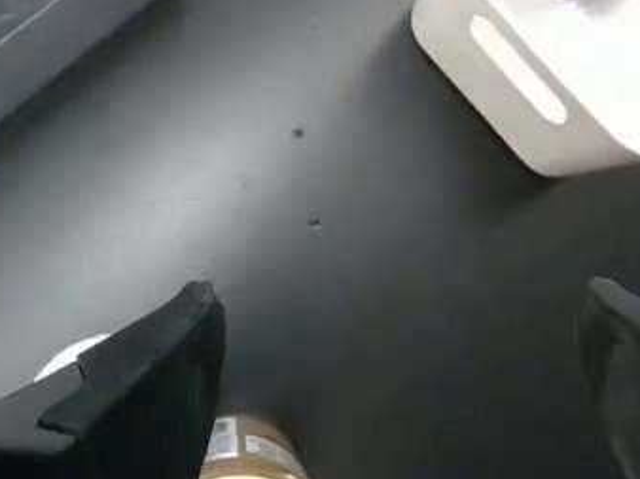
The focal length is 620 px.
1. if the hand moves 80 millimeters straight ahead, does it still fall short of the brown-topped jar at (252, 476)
No
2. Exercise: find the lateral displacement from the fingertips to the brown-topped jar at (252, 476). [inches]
1.4 inches to the left
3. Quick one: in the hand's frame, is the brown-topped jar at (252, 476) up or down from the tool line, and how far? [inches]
2.9 inches down
